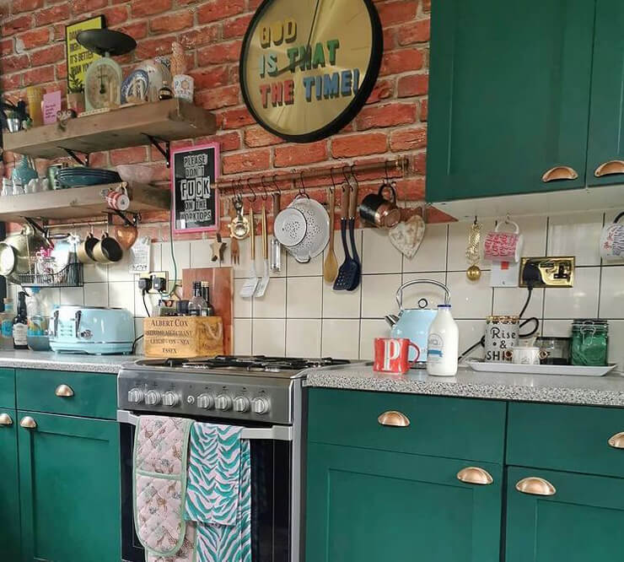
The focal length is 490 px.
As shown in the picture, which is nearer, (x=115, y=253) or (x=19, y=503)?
(x=19, y=503)

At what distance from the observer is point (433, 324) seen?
1.40 meters

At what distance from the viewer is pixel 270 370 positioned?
1.48 m

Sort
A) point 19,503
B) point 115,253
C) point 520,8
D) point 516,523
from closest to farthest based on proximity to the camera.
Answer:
point 516,523
point 520,8
point 19,503
point 115,253

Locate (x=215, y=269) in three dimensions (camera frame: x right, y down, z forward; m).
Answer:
(-0.41, -0.05, 2.10)

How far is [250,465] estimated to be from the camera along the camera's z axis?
1.39m

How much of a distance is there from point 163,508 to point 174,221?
121cm

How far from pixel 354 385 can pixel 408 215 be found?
726 millimetres

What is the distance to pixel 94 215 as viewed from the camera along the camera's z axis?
2.40 m

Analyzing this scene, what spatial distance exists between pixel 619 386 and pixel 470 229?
2.37ft

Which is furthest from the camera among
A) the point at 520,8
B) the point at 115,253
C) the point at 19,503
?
the point at 115,253

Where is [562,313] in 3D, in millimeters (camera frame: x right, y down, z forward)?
(800, 104, 1571)

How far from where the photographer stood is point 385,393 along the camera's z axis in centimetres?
126

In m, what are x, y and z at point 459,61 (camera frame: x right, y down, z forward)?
(0.43, -0.63, 1.42)

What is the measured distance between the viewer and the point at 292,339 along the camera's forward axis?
1.96 meters

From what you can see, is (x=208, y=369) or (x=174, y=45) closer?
(x=208, y=369)

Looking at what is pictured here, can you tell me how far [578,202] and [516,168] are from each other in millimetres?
267

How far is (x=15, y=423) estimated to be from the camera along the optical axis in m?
1.84

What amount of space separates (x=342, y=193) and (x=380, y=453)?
972 mm

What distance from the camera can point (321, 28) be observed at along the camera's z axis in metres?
1.87

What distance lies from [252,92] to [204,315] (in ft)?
3.06

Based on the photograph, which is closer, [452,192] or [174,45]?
[452,192]

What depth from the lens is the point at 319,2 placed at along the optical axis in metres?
1.87
